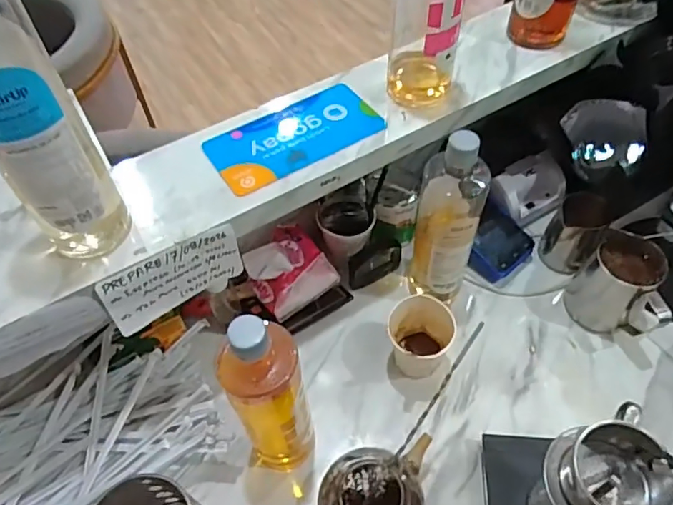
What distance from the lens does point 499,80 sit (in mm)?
593

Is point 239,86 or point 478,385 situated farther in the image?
point 239,86

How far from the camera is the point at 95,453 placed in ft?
1.85

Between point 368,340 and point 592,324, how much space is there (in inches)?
11.51

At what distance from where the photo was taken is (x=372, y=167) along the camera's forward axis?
542 millimetres

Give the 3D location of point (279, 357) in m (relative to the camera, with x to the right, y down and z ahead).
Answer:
(-0.046, 0.086, 0.426)

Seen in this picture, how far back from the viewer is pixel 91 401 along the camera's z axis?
599mm

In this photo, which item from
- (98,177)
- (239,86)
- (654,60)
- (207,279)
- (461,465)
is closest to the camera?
(98,177)

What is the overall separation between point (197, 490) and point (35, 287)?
0.29 metres

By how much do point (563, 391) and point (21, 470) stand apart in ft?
2.03

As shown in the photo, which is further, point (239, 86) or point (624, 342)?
point (239, 86)

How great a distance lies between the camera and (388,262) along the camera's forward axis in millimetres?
732

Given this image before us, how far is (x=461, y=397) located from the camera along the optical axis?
2.069 ft

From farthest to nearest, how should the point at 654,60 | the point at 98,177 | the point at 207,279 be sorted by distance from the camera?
the point at 654,60
the point at 207,279
the point at 98,177

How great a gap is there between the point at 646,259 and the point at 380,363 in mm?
344

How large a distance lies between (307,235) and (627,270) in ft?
1.31

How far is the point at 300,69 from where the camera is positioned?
2.33 meters

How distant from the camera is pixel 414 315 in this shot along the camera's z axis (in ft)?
2.18

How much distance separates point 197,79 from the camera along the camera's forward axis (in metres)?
2.34

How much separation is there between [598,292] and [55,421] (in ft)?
2.21

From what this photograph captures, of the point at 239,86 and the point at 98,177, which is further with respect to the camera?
the point at 239,86

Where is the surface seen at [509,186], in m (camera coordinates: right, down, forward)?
(0.243, -0.093, 0.732)

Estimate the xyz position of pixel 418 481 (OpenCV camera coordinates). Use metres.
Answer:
(0.087, 0.242, 0.552)
